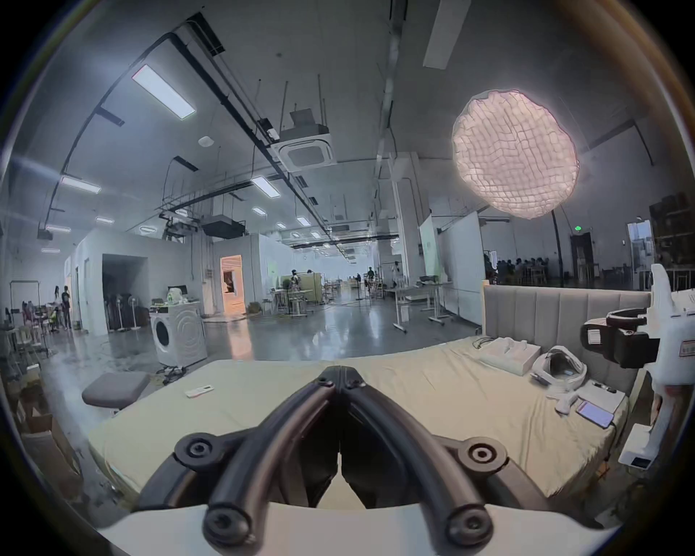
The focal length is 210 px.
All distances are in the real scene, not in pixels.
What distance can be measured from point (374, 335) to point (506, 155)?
3100mm

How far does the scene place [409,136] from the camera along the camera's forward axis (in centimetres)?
512.3

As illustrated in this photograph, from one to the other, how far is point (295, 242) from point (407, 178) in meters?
4.75

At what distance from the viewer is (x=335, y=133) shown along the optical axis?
16.092ft

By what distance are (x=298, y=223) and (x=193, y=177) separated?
172.71 inches

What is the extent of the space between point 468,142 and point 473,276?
247.8cm

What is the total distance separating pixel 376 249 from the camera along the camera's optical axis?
752.3cm

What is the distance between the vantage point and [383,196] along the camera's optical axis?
729.4cm

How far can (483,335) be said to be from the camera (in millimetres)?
1218

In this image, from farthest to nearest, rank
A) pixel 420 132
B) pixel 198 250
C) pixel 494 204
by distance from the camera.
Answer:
pixel 198 250
pixel 420 132
pixel 494 204

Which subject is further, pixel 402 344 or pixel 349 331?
pixel 349 331

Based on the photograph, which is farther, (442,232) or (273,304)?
(273,304)

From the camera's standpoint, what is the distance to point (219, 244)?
6.90 metres

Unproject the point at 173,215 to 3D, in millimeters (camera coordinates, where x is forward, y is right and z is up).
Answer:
(4934, -5720, 2094)

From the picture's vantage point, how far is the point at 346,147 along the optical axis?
18.449ft

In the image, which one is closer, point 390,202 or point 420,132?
point 420,132

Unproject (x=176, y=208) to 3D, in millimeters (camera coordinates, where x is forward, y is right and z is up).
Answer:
(4600, -5237, 2149)

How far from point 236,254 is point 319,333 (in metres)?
5.13

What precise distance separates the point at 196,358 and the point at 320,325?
109.50 inches

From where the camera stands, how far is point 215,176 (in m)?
5.50

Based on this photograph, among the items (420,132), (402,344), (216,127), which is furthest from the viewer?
(420,132)

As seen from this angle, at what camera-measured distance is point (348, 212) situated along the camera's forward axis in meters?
8.00

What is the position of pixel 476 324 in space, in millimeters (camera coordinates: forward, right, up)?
(2988, 2162, -763)
